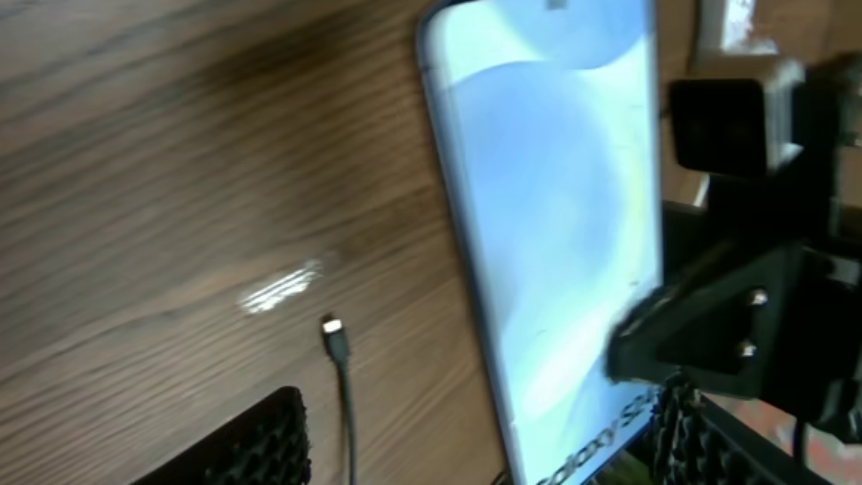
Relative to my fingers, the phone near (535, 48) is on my right.
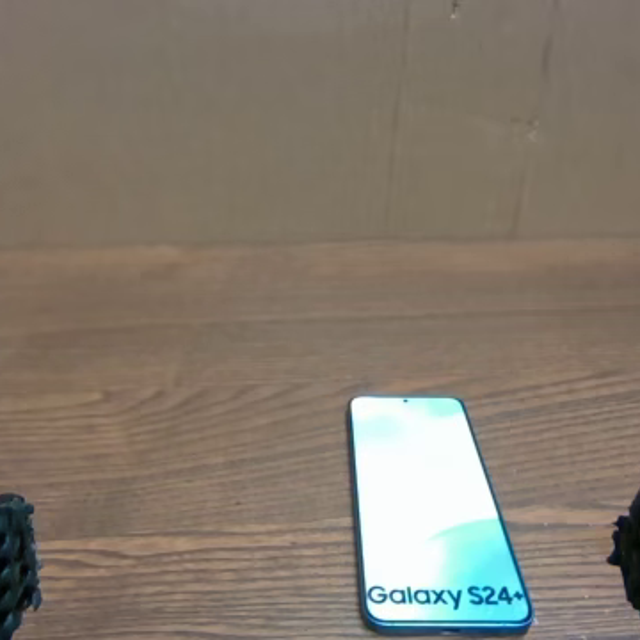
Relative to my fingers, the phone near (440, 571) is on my right.
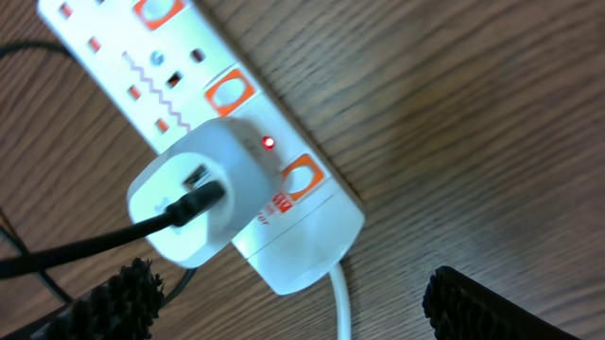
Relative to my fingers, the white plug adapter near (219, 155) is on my left.
